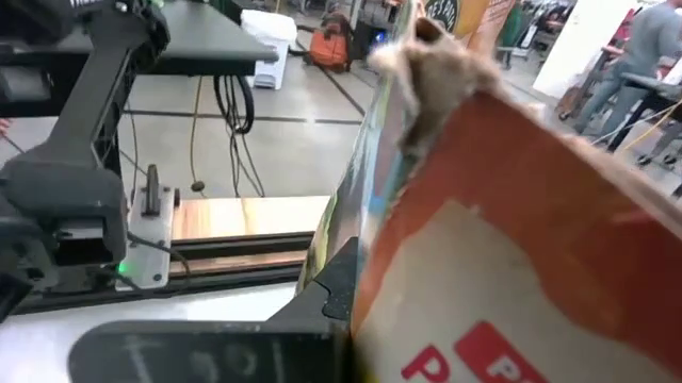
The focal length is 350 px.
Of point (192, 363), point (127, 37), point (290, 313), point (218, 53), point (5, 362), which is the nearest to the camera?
point (192, 363)

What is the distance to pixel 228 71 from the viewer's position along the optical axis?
32.69 inches

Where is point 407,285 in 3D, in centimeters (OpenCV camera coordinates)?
(1.0, 1.5, 5.7)

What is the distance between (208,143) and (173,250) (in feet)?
6.940

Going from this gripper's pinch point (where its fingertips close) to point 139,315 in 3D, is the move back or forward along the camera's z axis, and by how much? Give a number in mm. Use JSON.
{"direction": "forward", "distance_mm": 271}

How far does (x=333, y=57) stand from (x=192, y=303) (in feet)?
13.124

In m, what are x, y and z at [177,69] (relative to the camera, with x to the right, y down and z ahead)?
(-0.362, -0.267, 0.736)

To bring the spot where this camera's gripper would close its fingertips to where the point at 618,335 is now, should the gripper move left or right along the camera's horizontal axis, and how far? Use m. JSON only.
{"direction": "right", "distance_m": 0.018}

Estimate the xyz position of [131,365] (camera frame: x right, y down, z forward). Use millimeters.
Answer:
(-21, 17, 34)

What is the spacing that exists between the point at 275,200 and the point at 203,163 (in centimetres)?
179.7

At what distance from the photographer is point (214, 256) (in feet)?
1.491

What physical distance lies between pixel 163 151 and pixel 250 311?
6.893 feet

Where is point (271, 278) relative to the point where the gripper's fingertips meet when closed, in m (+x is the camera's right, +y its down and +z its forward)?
(-0.109, 0.094, 0.345)

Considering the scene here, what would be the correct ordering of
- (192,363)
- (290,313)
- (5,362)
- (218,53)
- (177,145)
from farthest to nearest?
(177,145) → (218,53) → (5,362) → (290,313) → (192,363)

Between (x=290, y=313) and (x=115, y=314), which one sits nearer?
(x=290, y=313)

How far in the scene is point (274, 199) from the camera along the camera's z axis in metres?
0.569

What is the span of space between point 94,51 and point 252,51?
0.506 m

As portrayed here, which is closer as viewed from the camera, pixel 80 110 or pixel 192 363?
pixel 192 363

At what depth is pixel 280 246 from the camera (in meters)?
0.488

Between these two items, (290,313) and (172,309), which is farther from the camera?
(172,309)

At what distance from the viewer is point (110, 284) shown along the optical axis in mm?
379

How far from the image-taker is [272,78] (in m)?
3.258

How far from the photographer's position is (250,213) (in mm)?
530

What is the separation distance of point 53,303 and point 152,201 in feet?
0.532

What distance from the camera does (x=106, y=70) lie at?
0.371m

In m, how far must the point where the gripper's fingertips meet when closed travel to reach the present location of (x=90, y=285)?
0.392

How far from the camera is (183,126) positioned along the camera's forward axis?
2.479 meters
